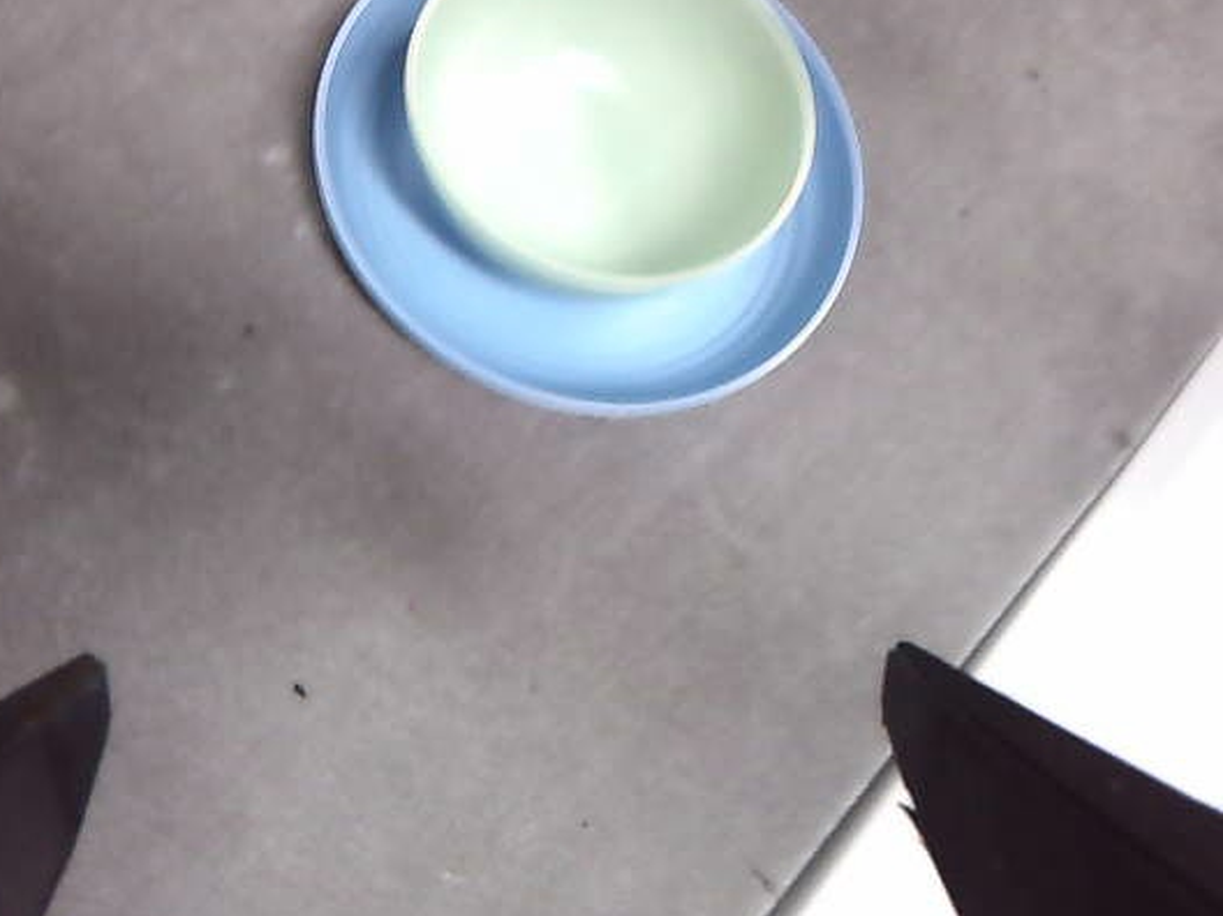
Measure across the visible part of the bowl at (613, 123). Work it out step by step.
Physical size ~ 13.5 cm
Opposite edges: (424, 164), (790, 41)
Apparent size = sqrt((790 - 424)**2 + (164 - 41)**2) = 386 px
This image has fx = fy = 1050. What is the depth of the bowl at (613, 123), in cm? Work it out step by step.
Distance = focal length * physical size / apparent size = 1050 * 13.5 / 386 = 36.7 cm
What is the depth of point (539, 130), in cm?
39.7
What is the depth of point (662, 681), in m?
0.349
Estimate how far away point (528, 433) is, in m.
0.367
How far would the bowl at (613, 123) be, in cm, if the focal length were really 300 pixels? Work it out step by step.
Distance = focal length * physical size / apparent size = 300 * 13.5 / 386 = 10.5 cm
